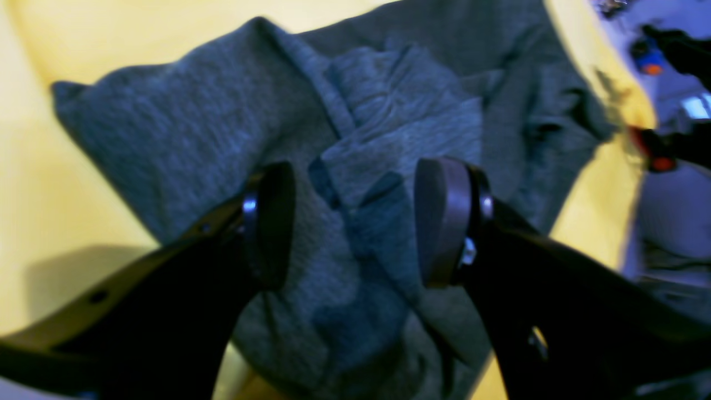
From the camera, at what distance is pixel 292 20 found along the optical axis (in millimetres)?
154

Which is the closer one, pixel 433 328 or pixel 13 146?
pixel 13 146

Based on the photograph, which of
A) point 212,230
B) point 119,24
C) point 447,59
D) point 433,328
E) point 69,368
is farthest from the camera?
point 447,59

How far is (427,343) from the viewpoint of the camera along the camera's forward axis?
0.495 ft

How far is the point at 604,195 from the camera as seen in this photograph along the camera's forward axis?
37.4 cm

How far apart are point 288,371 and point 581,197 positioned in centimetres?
35.9

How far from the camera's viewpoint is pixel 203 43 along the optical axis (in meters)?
0.121

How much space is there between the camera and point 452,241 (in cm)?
8.7

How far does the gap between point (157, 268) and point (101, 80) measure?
81 mm

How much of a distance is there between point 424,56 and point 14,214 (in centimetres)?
20.3

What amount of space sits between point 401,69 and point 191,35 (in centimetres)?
11.0

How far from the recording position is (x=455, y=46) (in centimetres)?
23.3

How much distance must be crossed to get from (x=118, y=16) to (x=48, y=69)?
0.098 ft

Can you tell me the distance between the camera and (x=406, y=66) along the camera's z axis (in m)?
0.183

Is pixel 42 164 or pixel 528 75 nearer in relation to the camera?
pixel 42 164

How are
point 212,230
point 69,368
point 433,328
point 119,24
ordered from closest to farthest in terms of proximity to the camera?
1. point 69,368
2. point 212,230
3. point 119,24
4. point 433,328

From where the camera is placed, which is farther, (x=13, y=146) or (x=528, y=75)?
(x=528, y=75)

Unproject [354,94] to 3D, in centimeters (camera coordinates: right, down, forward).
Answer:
(-0.3, -5.5, 15.2)

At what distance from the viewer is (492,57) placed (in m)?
0.260

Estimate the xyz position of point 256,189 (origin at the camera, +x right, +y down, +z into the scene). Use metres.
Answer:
(-0.030, -0.004, 0.085)

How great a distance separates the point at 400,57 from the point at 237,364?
0.594 ft

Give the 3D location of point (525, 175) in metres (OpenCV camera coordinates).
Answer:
(0.135, -0.023, 0.248)

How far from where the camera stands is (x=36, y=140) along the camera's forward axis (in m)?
0.090
